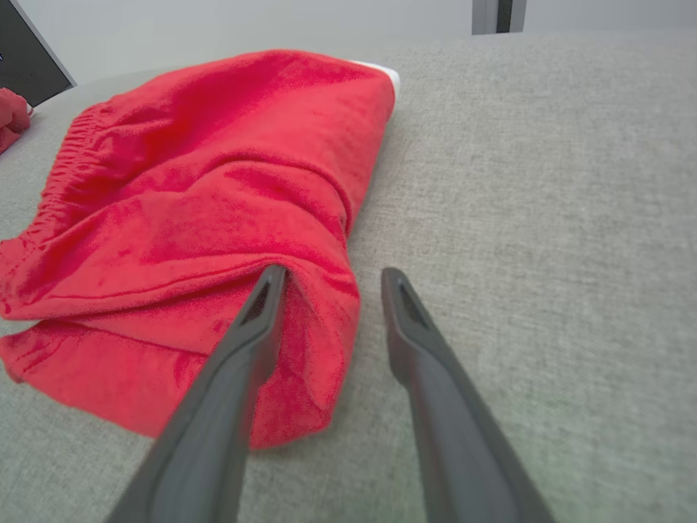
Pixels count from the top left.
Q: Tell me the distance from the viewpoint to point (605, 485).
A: I'd say 8.2 centimeters.
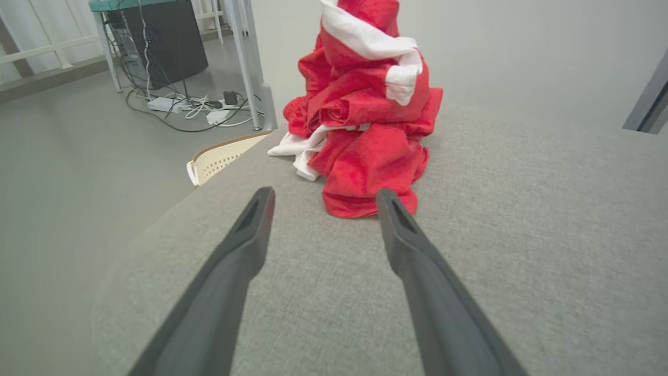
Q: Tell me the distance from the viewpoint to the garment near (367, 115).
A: I'd say 20.3 centimeters.
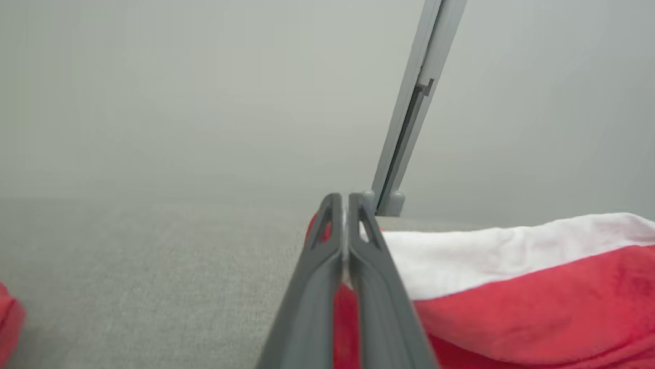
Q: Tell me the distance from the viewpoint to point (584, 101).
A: I'd say 63.1 centimeters.
